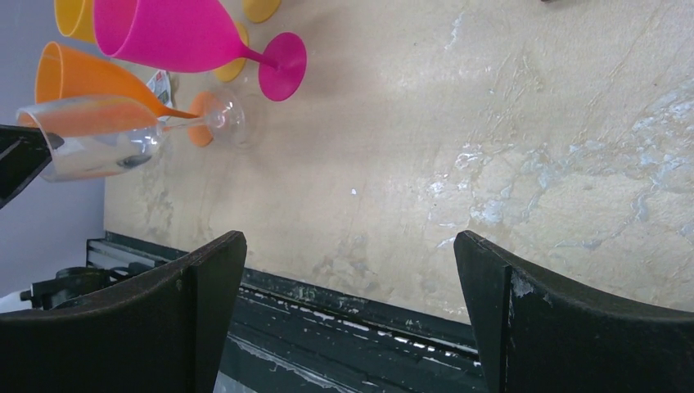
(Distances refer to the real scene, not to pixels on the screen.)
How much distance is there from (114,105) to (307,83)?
175mm

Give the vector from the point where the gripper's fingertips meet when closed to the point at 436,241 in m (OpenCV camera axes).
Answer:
(0.069, 0.016, 0.138)

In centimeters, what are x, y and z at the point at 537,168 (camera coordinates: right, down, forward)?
(12.7, -2.4, 24.5)

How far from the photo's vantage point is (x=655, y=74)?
0.684ft

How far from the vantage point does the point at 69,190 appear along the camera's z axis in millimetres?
661

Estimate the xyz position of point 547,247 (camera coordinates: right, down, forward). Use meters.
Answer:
(0.132, 0.031, 0.241)

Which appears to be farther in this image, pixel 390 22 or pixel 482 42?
pixel 390 22

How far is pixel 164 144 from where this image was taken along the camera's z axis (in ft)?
1.77

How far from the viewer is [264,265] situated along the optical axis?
1.330ft

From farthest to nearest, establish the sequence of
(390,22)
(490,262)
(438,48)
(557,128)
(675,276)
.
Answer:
1. (390,22)
2. (438,48)
3. (557,128)
4. (675,276)
5. (490,262)

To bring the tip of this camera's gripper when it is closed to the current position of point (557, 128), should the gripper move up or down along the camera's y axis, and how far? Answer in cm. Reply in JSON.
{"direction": "up", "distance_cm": 6.5}

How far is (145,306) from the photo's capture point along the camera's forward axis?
0.258 ft

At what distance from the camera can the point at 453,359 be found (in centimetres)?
27.5

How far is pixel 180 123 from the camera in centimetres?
47.1

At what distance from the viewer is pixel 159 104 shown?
1.368ft

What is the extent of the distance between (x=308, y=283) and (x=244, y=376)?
150mm

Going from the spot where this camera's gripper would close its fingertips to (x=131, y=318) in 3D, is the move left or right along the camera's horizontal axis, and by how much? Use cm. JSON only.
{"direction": "left", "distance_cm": 4.5}

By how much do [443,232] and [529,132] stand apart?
0.317 feet

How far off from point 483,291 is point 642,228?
0.16m

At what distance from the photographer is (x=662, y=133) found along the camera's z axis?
0.21 meters

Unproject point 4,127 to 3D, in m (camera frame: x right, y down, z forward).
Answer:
(-0.258, -0.055, 0.260)

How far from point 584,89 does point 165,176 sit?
1.754ft

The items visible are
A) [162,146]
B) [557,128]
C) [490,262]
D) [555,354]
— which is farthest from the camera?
[162,146]

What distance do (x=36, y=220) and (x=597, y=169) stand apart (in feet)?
2.72

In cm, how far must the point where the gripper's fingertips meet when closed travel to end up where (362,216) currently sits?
18.0
